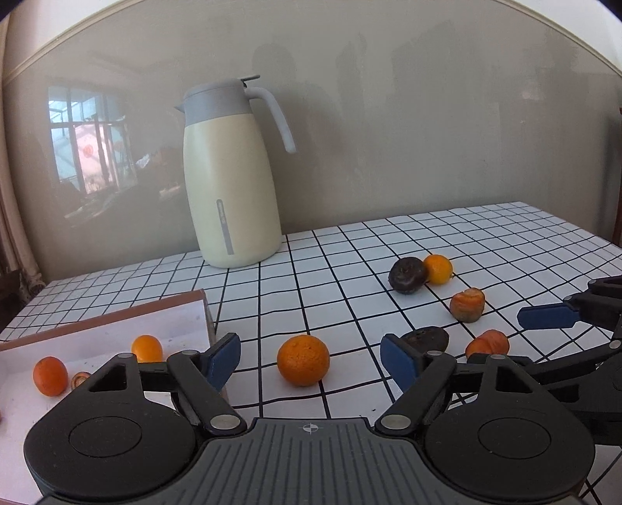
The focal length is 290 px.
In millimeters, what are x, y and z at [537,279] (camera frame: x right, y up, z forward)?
(286, -14, 284)

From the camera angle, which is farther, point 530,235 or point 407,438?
point 530,235

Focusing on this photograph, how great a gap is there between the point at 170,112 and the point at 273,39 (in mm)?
232

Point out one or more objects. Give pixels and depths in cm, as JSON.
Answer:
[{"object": "loose orange", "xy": [303, 364], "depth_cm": 19.8}, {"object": "tray", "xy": [116, 317], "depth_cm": 24.9}, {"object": "checked table", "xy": [350, 272], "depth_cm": 36.9}]

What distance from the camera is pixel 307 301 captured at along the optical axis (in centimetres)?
32.3

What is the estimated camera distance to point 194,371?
0.084 meters

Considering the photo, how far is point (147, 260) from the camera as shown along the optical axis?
0.538 meters

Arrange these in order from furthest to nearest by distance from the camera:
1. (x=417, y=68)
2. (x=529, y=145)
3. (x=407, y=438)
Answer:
(x=529, y=145) → (x=417, y=68) → (x=407, y=438)

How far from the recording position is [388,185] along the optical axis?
1.786ft

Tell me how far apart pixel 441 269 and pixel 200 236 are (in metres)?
0.332

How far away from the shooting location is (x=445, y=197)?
0.569 m

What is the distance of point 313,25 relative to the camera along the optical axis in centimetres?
39.6

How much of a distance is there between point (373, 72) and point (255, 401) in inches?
21.87

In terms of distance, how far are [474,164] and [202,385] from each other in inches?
26.39

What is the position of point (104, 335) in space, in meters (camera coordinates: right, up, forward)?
(-0.218, -0.071, 0.246)

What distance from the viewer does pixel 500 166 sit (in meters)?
0.553

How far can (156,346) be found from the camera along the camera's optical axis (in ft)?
0.769

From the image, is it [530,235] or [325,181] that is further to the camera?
[325,181]
